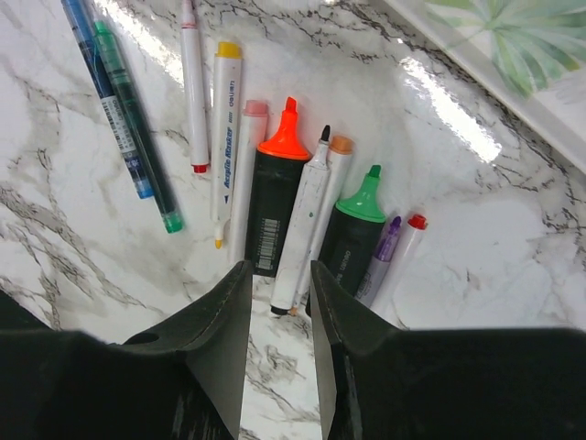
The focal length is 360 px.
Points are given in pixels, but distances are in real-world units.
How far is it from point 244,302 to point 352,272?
9.3 cm

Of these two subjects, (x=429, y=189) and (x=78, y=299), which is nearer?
(x=429, y=189)

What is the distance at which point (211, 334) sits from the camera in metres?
0.078

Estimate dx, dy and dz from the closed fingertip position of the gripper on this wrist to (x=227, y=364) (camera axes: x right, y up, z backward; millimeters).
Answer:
(-12, -17, 56)

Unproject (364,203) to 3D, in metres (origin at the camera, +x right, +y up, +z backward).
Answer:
(0.035, 0.010, -0.184)

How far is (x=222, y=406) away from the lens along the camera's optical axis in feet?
0.286

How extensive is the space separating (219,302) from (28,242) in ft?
0.729

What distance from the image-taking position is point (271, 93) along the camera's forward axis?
7.19 inches

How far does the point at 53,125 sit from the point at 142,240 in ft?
0.278

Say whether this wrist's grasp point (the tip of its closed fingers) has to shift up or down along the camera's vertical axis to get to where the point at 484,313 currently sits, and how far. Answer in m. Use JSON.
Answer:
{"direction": "down", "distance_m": 0.034}

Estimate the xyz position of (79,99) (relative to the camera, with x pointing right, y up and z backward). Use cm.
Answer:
(-12.3, 6.9, -20.1)

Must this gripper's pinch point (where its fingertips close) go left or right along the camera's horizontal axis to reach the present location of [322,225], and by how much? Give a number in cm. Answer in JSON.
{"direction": "right", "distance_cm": 2.1}

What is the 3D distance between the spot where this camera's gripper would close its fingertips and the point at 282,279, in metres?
0.056

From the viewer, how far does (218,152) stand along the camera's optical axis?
188mm

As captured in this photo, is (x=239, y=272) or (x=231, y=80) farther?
(x=231, y=80)

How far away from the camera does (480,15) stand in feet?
0.494

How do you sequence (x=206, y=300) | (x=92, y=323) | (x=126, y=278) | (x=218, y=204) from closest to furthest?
(x=206, y=300), (x=218, y=204), (x=126, y=278), (x=92, y=323)

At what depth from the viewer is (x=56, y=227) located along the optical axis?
0.239m

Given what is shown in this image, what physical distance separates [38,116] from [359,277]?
210 mm

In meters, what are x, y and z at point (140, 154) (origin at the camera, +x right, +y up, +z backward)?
(-0.086, 0.038, -0.200)

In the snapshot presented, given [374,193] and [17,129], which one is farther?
[17,129]

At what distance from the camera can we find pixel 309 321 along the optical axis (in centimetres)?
23.2

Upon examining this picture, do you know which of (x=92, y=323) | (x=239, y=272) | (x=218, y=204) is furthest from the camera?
(x=92, y=323)

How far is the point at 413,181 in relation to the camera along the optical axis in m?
0.187

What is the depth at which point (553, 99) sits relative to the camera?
157 mm

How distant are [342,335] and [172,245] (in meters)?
0.178

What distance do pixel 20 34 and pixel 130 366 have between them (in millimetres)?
230
